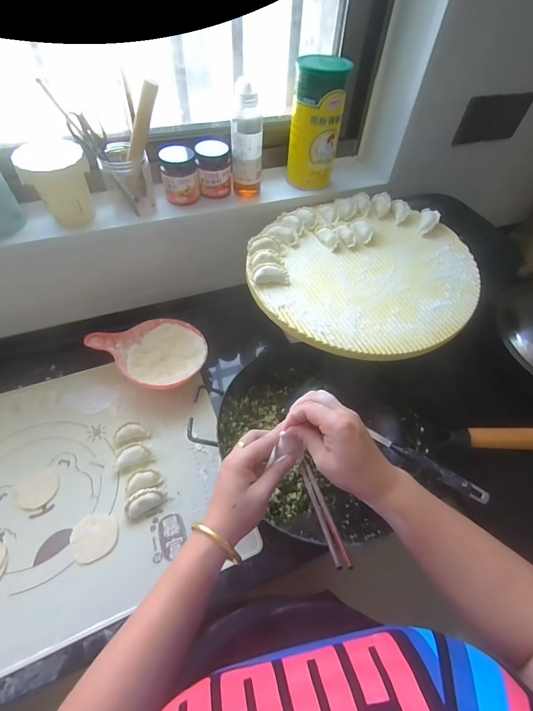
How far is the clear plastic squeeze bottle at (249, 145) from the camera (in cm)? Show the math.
Edges: (244, 77), (244, 198)
Real size ≈ 23.1 cm
Size in the image = 198 − 77 = 121 px
Focal length ≈ 330 px
Distance = focal length × real size ÷ size in the image = 330 × 23.1 ÷ 121 = 63.0 cm
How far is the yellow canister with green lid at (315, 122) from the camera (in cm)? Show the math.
Edges: (326, 55), (311, 190)
Real size ≈ 27.6 cm
Size in the image = √((326 − 311)² + (190 − 55)²) = 136 px
Distance = focal length × real size ÷ size in the image = 330 × 27.6 ÷ 136 = 67.0 cm
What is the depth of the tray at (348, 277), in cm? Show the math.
Edges: (245, 276), (481, 276)
Real size ≈ 41.8 cm
Size in the image = 481 − 245 = 236 px
Distance = focal length × real size ÷ size in the image = 330 × 41.8 ÷ 236 = 58.4 cm
